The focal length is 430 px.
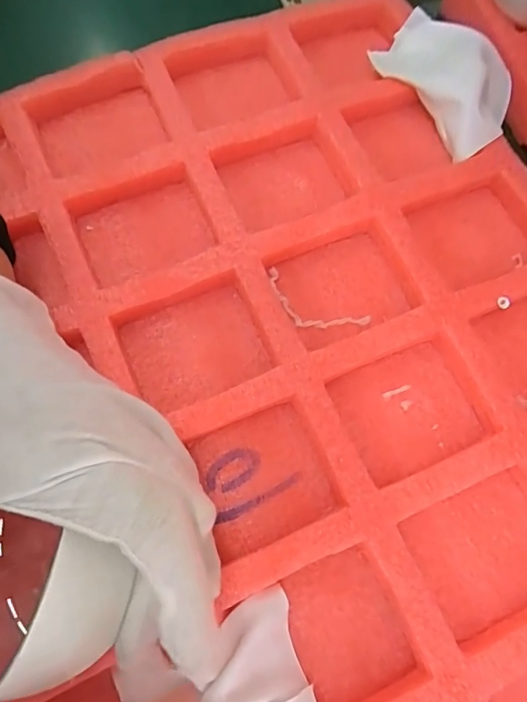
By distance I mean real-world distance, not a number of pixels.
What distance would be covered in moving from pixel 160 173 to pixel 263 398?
0.135 meters

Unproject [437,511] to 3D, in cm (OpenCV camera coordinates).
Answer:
(7.9, 7.3, 19.0)

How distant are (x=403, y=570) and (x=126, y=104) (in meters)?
0.284

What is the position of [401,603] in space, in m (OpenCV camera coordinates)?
(0.056, 0.103, 0.168)

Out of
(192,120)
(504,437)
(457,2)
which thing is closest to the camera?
(504,437)

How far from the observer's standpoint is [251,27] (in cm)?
26.9

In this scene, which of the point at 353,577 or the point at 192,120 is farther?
the point at 192,120

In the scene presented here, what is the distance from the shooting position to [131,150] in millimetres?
241

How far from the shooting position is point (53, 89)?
250mm

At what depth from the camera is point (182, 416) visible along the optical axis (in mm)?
193

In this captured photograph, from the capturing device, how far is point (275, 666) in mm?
161

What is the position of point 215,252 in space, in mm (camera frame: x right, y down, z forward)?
(-24, -49, 219)

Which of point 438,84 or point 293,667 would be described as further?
point 438,84

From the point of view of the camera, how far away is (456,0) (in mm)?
319

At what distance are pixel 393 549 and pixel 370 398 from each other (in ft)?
0.227

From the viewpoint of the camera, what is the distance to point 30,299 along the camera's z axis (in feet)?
0.592

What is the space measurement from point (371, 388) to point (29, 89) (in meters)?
0.246

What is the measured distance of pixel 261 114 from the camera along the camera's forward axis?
251 mm

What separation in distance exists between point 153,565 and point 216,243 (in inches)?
6.19

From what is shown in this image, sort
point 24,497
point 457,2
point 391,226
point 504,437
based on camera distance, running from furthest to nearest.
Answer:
point 457,2 > point 391,226 > point 504,437 > point 24,497

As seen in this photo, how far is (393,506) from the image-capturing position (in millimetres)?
179

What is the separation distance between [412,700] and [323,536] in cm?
6.6
